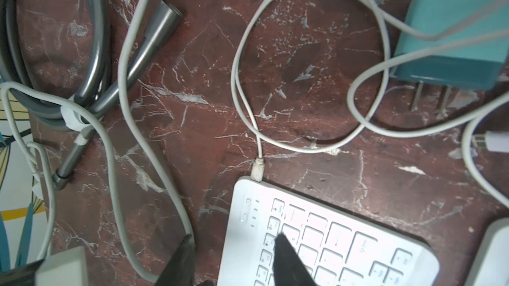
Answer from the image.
If I flick the white keyboard at pixel x=374, y=270 sideways toward whichever left-or-right border of the image is farthest, does it go right or left? left
Would pulling the white keyboard at pixel x=374, y=270 to the right bring it closer to the centre of the photo? no
